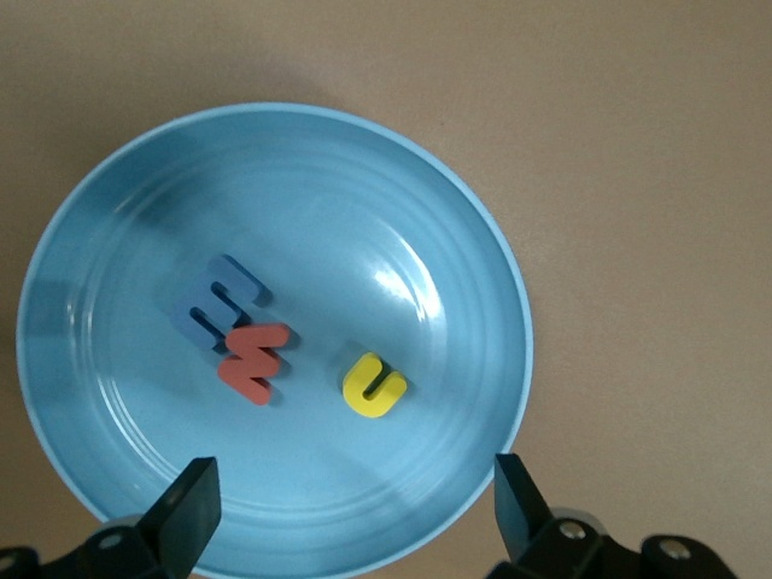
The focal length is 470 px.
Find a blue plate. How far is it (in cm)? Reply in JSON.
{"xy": [469, 241], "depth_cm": 18.7}
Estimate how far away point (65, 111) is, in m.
0.179
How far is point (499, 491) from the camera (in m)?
0.141
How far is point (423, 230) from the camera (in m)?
0.191
